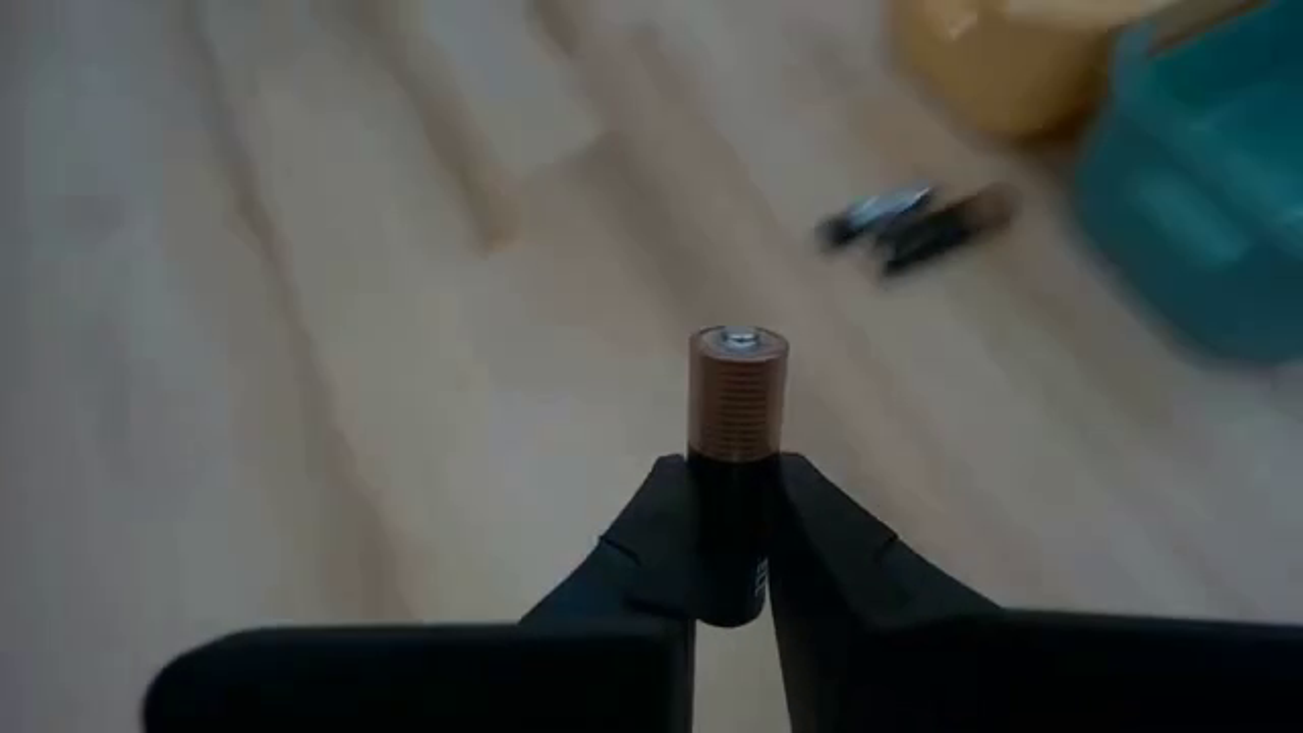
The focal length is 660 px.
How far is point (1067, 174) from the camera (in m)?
0.231
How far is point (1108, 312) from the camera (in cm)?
21.0
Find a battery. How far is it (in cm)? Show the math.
Location: (735, 416)
Endpoints: (731, 626), (740, 329)
Span in the image = √((740 - 731)² + (626 - 329)²) = 297 px
True span ≈ 4.3 cm
Depth = focal length × true span / span in the image = 660 × 4.3 / 297 = 9.6 cm
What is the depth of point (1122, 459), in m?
0.191
